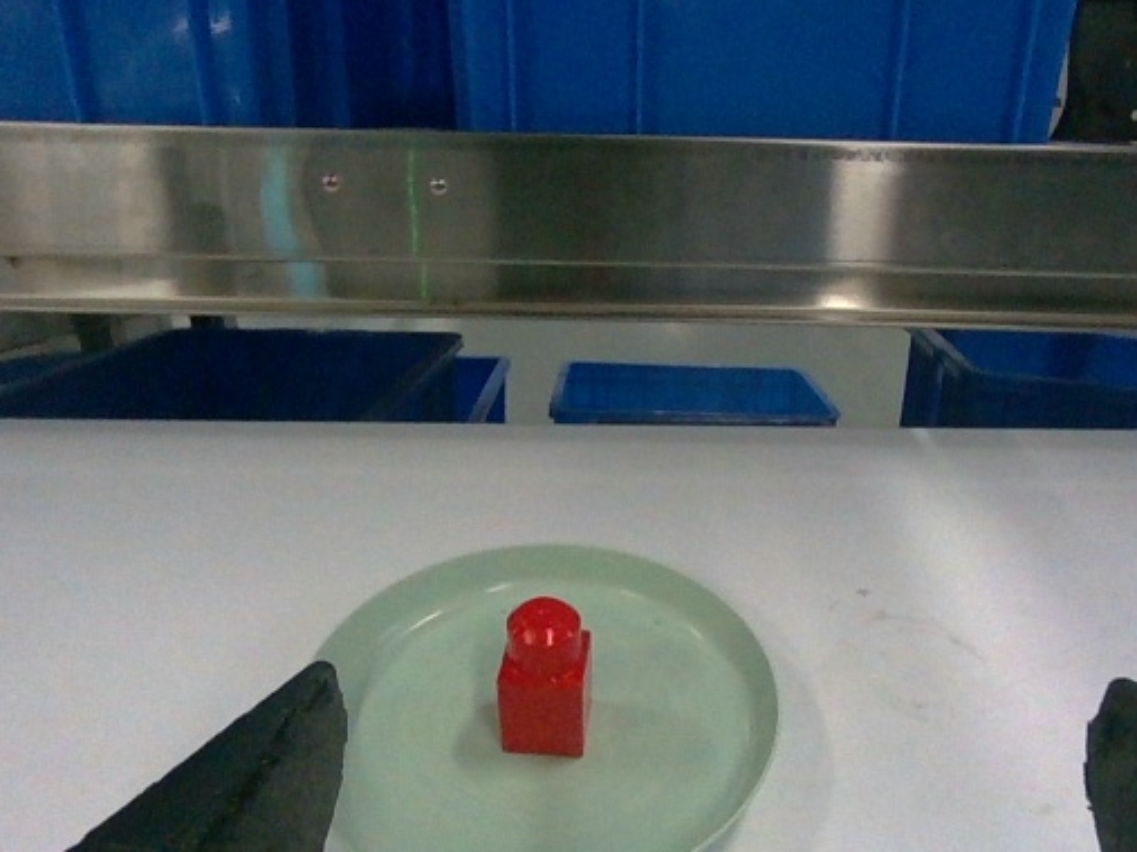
The red block seen at (548, 678) is roughly 3.2 centimeters across.
